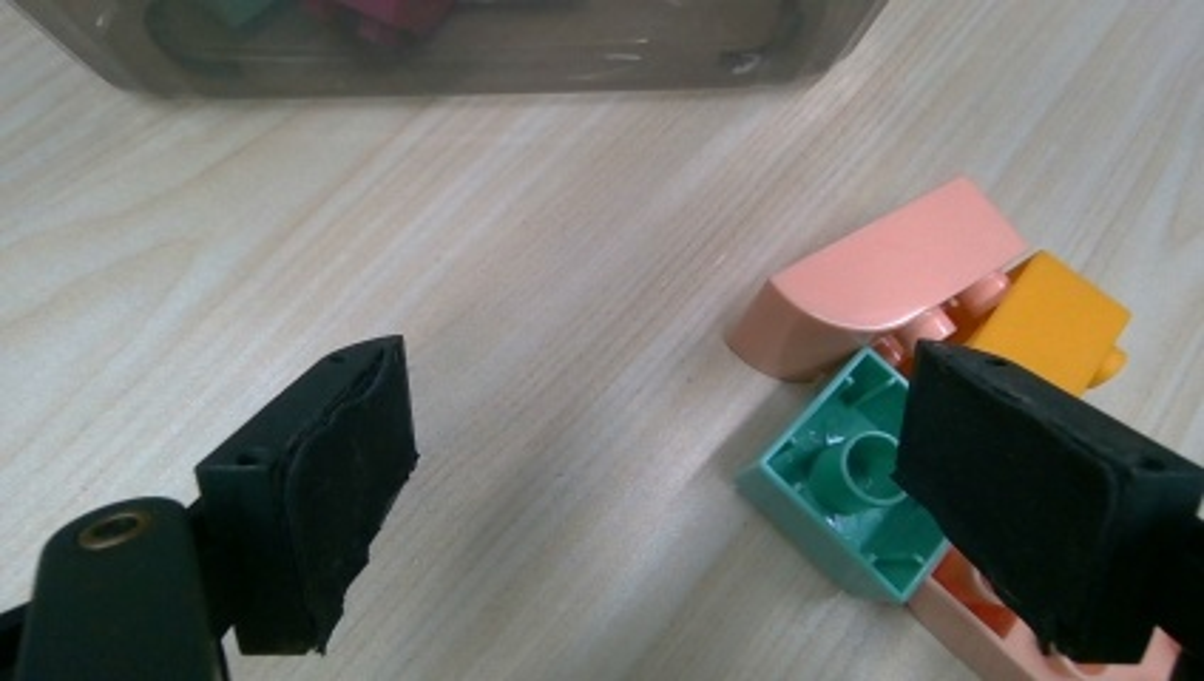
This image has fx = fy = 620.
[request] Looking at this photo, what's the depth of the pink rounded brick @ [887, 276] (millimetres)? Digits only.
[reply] 111
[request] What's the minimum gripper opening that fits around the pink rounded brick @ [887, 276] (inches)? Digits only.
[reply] 1.0
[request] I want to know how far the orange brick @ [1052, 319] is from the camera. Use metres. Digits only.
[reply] 0.109
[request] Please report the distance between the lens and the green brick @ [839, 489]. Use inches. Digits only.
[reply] 4.3
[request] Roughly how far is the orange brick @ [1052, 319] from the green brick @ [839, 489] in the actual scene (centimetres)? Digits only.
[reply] 4.9
